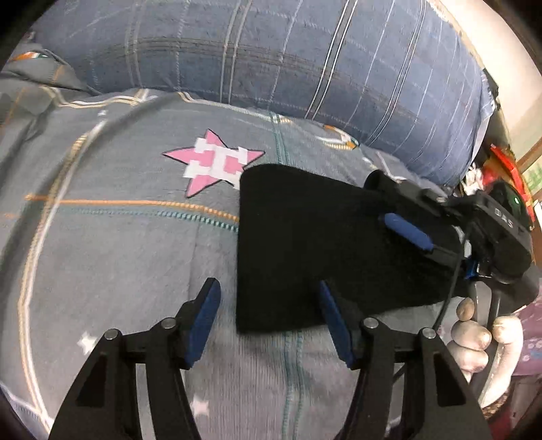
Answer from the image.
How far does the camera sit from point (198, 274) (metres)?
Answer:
0.138 metres
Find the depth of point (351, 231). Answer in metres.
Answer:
0.179 metres
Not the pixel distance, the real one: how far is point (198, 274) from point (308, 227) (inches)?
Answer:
3.7 inches
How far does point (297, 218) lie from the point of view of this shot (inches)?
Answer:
6.7 inches
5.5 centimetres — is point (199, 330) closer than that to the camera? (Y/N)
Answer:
N
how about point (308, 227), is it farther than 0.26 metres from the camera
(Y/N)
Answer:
N
